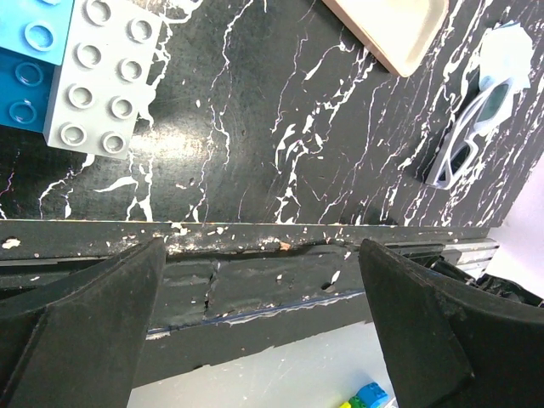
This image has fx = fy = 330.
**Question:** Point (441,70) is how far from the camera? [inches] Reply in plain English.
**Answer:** From where the picture was taken, point (441,70) is about 12.9 inches away.

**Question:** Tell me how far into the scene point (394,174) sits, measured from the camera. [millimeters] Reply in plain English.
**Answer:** From the viewpoint of this photo, point (394,174) is 360 millimeters away.

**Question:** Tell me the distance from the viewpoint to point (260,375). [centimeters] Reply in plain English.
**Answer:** Point (260,375) has a depth from the camera of 38.2 centimeters.

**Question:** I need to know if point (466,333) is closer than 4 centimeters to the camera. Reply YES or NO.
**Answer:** NO

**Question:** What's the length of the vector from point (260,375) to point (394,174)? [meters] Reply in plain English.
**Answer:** Measured in 3D, the distance from point (260,375) to point (394,174) is 0.272 meters.

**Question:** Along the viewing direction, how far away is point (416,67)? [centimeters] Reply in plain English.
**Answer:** Point (416,67) sits 27.9 centimeters from the camera.

